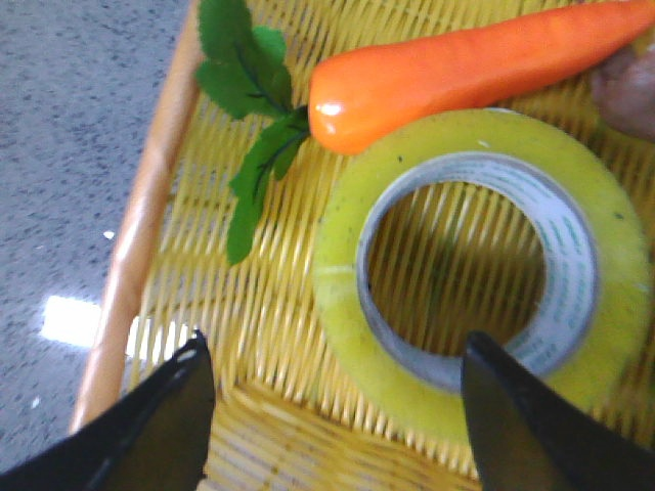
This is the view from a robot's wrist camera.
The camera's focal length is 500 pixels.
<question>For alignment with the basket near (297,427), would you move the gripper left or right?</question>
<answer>left</answer>
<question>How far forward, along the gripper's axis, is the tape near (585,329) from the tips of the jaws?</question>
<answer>5.2 centimeters forward.</answer>
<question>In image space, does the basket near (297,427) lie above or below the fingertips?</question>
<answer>The basket near (297,427) appears below the fingertips in the camera image.</answer>
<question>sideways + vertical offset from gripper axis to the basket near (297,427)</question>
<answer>Go 1.4 centimeters left and 7.9 centimeters down.</answer>
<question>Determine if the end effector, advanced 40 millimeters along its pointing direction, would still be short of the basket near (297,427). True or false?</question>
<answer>true</answer>
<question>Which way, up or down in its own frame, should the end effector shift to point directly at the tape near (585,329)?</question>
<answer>The gripper should go down.</answer>
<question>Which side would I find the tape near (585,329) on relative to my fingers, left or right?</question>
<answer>Easy: right.</answer>
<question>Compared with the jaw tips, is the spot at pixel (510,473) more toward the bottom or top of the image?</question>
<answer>The spot at pixel (510,473) is closer to the bottom edge than the jaw tips.</answer>
